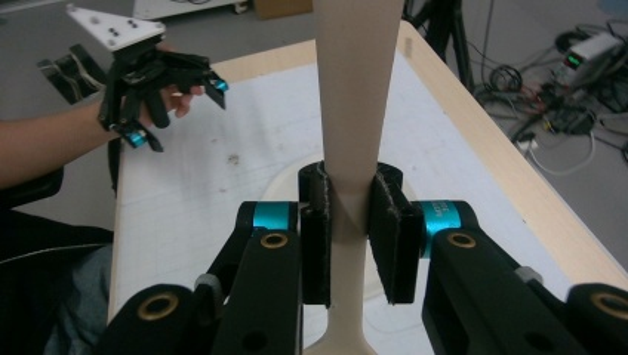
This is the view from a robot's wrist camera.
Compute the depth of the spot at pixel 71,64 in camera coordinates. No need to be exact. about 1580 millimeters
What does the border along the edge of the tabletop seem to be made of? It seems to be made of light-coloured wood.
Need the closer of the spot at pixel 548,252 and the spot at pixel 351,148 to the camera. the spot at pixel 351,148
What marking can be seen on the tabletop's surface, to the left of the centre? There are small dark smudges on the white surface.
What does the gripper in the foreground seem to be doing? It is holding a long, pale beige object between its two black jaws.
